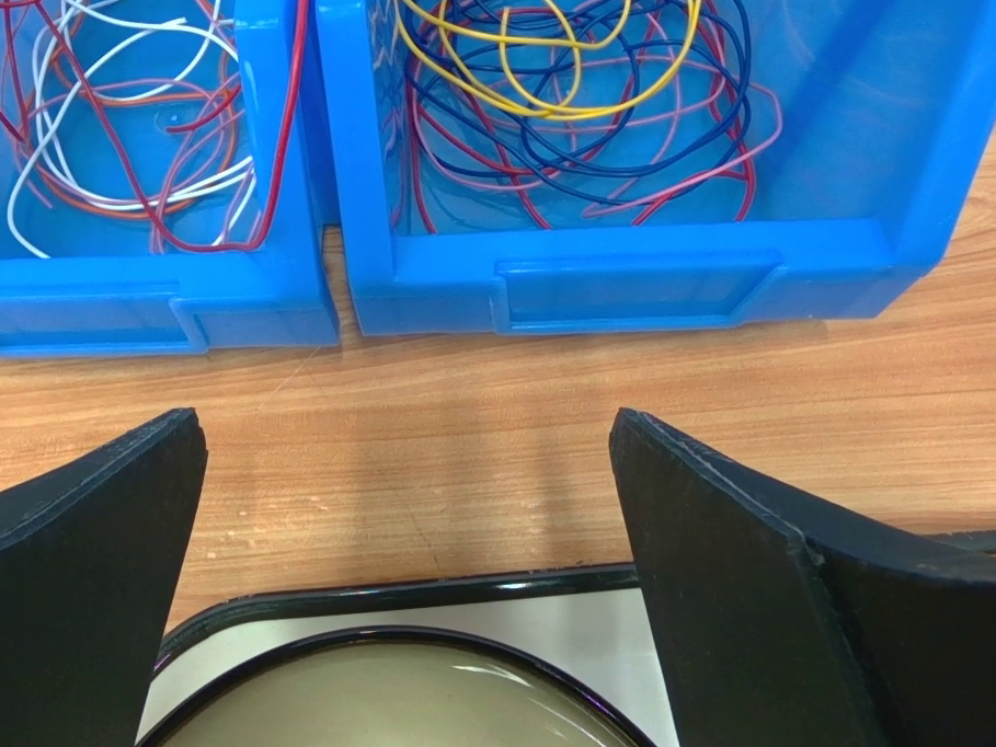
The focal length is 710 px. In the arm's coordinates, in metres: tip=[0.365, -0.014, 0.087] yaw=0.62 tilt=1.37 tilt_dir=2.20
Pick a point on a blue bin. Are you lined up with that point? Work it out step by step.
Blue bin: at (886, 33)
Spot straight below the gripper: (423, 519)
Gap right in the picture ≈ 0.124 m
Gap up in the picture ≈ 0.101 m
Picture right, in the arm's axes = (cos(yaw), sin(yaw)) = (cos(0.62), sin(0.62)) = (0.814, 0.581)
Picture up, in the arm's axes = (-sin(yaw), cos(yaw)) = (-0.581, 0.814)
Move = gap right · picture right + gap up · picture up = 0.124 · (0.814, 0.581) + 0.101 · (-0.581, 0.814) = (0.042, 0.154) m
New position = tip + move = (0.365, -0.014) + (0.042, 0.154) = (0.407, 0.140) m
Distance to move = √(0.042² + 0.154²) = 0.160 m
Lined up (within 0.02 m)? 0.160 ≥ 0.02, so no
